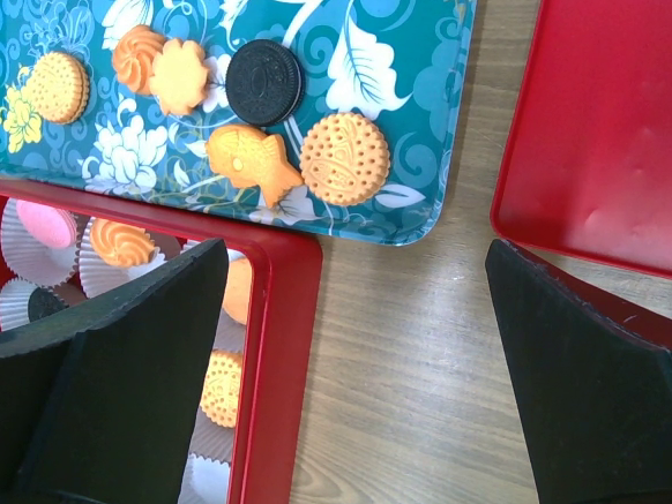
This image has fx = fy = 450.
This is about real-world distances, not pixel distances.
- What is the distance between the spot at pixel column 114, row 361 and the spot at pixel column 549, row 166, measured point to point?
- 19.4 cm.
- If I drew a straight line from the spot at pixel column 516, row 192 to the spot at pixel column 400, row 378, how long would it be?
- 11.6 cm.
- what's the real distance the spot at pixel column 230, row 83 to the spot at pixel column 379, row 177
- 10.1 cm.
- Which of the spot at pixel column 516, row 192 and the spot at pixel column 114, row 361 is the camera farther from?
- The spot at pixel column 516, row 192.
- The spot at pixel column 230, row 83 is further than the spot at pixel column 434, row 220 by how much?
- 3.7 cm.
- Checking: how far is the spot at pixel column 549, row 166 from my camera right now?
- 20.5 cm.
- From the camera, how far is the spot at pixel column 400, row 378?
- 24.6 cm.
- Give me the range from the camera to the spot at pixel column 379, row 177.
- 22.5 cm.
